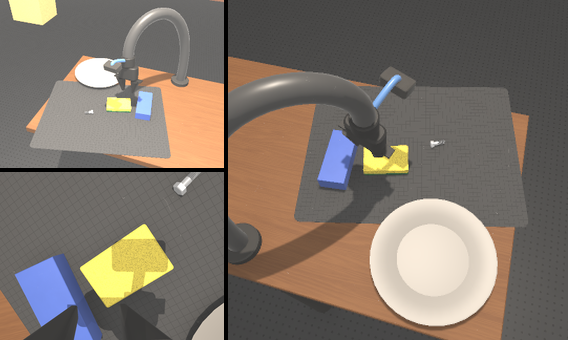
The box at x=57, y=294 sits 21.6 cm from the camera.
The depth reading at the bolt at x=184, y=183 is 19.8 cm.
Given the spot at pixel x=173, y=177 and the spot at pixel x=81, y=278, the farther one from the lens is the spot at pixel x=81, y=278.
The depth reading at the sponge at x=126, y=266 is 21.1 cm.
